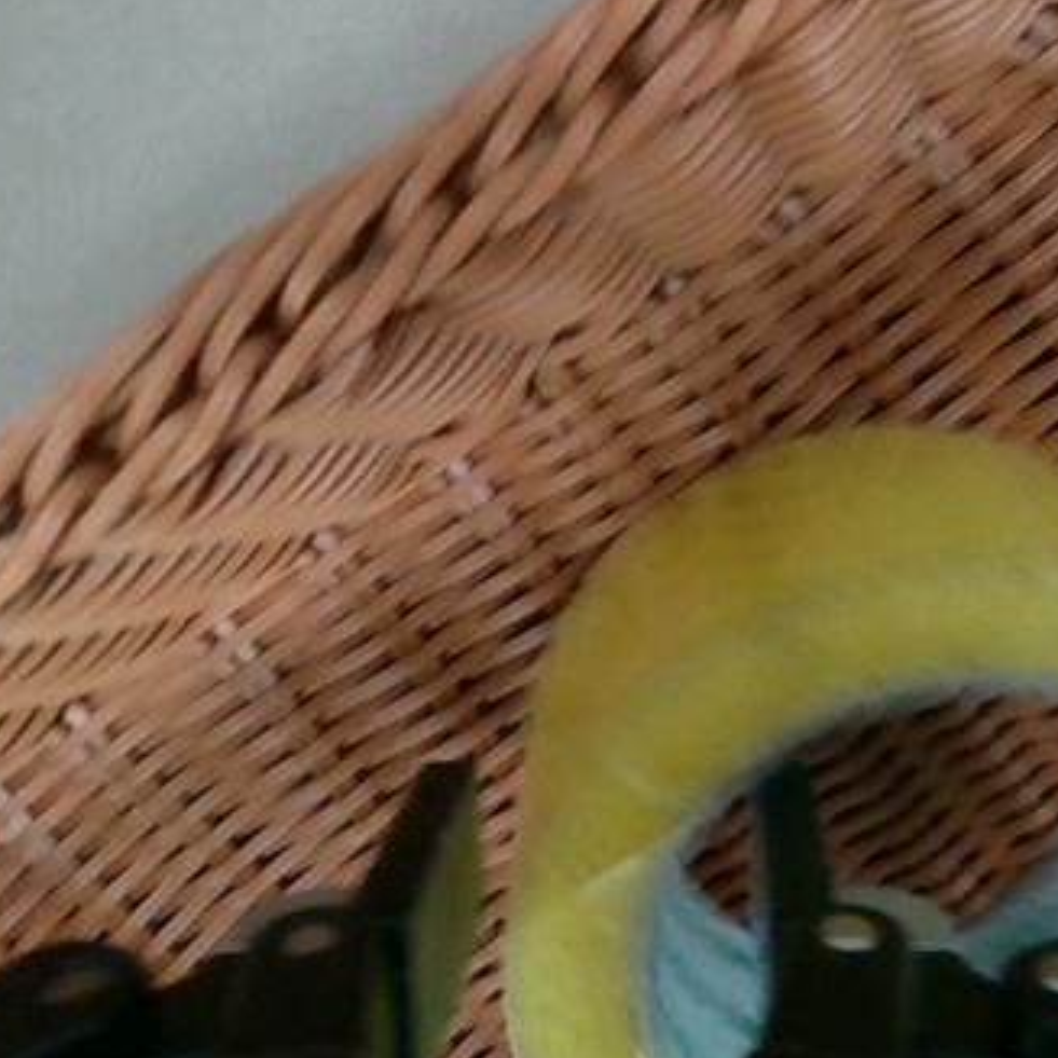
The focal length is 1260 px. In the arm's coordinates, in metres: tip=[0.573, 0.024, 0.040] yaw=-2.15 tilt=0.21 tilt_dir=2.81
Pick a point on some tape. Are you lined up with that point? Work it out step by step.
Tape: at (943, 674)
Going straight down, the gripper lands at: (610, 834)
Error right in the picture ~ 0.038 m
Error up in the picture ~ 0.033 m
Picture right, in the arm's axes = (cos(yaw), sin(yaw)) = (cos(-2.15), sin(-2.15)) = (-0.547, -0.837)
Picture up, in the arm's axes = (-sin(yaw), cos(yaw)) = (0.837, -0.547)
Move = error right * picture right + error up * picture up = 0.038 * (-0.547, -0.837) + 0.033 * (0.837, -0.547) = (0.007, -0.050) m
Goal = tip + move = (0.573, 0.024) + (0.007, -0.050) = (0.580, -0.026) m
Distance to move = sqrt(0.007**2 + (-0.050)**2) = 0.050 m
Lined up (within 0.02 m)? 0.050 >= 0.02, so no
